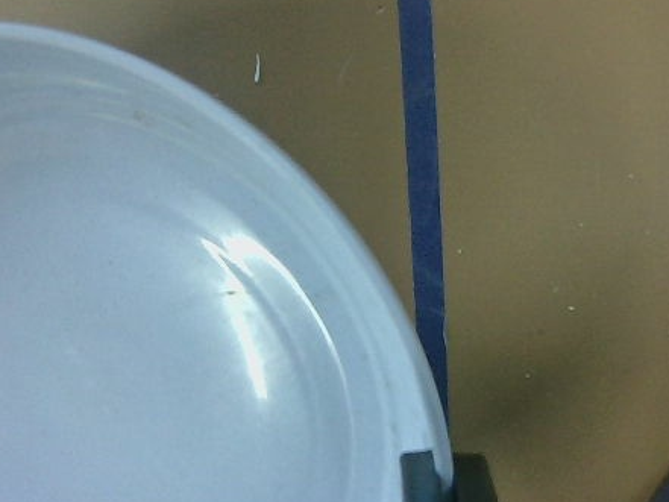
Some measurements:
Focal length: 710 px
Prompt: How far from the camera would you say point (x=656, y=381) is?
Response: ~22.2 cm

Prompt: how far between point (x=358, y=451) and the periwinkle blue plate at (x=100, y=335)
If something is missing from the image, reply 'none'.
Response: ~7.3 cm

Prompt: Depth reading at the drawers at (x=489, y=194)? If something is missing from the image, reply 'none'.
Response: none

